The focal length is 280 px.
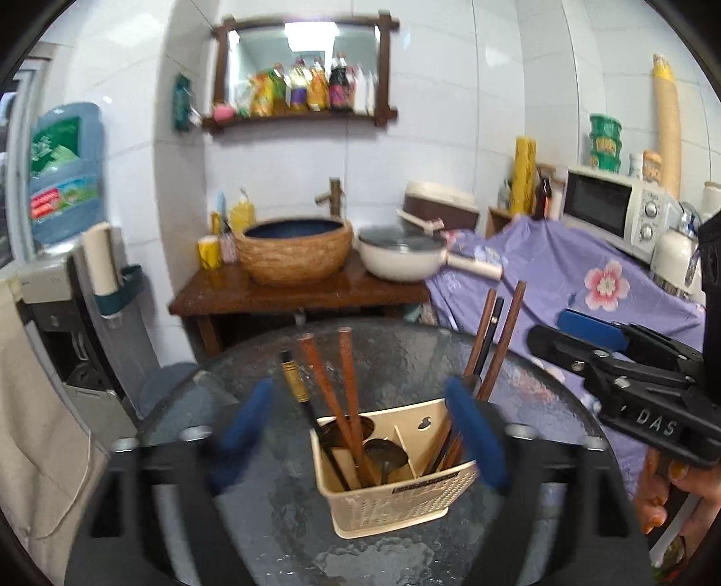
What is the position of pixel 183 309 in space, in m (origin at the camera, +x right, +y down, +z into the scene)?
(-0.520, 0.019, 0.697)

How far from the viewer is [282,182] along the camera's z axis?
3.319 feet

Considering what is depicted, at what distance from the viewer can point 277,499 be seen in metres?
0.266

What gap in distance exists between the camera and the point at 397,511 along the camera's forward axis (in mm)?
199

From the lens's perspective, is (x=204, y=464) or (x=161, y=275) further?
(x=161, y=275)

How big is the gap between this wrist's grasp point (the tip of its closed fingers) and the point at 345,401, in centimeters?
32.0

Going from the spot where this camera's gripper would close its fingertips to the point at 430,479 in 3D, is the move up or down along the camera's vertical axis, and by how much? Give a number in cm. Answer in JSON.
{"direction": "down", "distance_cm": 9.0}

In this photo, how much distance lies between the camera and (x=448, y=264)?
799mm

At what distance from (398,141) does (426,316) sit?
2.411 feet

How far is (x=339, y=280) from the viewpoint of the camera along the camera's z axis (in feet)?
2.768

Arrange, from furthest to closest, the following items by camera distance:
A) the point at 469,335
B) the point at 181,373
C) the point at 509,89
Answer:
the point at 509,89
the point at 181,373
the point at 469,335

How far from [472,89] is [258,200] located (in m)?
1.086

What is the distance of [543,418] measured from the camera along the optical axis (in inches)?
14.55

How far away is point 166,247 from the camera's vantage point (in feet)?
2.238

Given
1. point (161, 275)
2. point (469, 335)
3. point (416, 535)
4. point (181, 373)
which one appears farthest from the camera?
point (181, 373)

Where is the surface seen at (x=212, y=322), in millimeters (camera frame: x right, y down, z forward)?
(-455, 60, 769)

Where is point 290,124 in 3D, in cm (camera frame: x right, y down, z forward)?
(-27.4, -70.5, 90.6)

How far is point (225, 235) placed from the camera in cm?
93.1

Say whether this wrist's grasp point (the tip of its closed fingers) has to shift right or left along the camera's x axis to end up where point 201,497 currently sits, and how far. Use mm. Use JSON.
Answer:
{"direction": "left", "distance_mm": 42}

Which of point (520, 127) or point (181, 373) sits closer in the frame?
point (181, 373)

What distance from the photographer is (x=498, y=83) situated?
89.0cm

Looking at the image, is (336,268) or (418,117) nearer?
(336,268)

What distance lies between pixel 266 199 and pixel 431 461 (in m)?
1.083

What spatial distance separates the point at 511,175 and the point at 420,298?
0.912m

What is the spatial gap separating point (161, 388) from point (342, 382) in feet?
2.242

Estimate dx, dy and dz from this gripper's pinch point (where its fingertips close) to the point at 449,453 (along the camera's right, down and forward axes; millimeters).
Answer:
(85, 107, 93)

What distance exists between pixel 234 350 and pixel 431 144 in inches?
42.78
